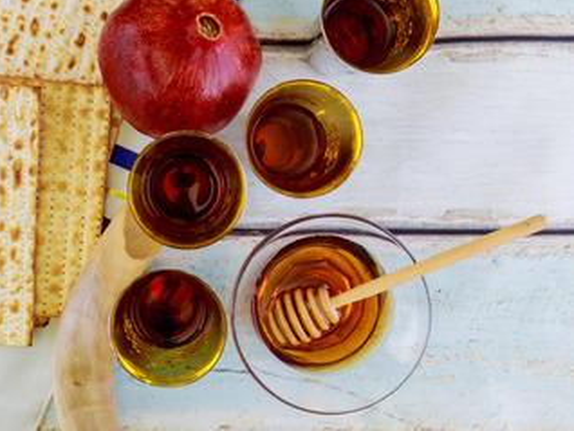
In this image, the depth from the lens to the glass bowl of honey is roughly 0.512 meters.
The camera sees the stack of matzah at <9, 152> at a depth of 0.560 meters.
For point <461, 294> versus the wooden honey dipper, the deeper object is point <461, 294>.
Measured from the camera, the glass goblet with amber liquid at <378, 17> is 0.555 meters away.
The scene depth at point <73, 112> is 0.563 meters.
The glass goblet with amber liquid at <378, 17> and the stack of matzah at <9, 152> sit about 0.220 meters from each other.
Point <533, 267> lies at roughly 0.593 meters from the camera.
